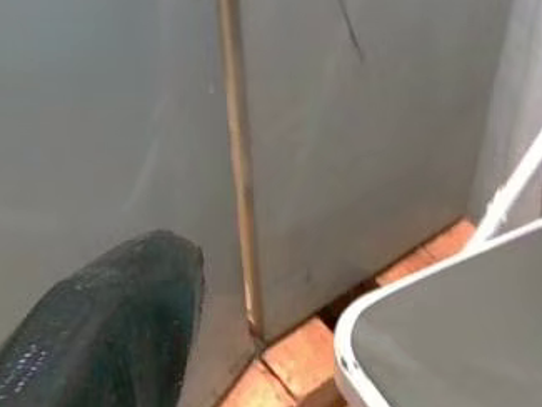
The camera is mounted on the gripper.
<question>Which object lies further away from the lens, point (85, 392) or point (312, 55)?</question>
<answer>point (312, 55)</answer>
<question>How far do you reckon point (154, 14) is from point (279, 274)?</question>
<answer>~37.4 centimetres</answer>
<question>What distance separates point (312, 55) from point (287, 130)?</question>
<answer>~7.9 centimetres</answer>
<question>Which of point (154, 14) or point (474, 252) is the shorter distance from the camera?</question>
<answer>point (154, 14)</answer>
